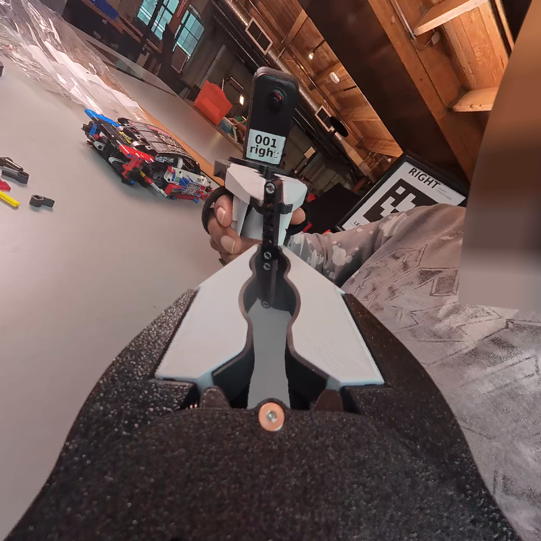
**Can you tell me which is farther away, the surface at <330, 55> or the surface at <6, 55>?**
The surface at <330, 55>

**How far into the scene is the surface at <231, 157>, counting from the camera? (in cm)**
Approximately 22.4 cm

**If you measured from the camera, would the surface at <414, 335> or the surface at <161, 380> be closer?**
The surface at <161, 380>

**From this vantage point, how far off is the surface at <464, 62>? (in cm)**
Approximately 298.9 cm

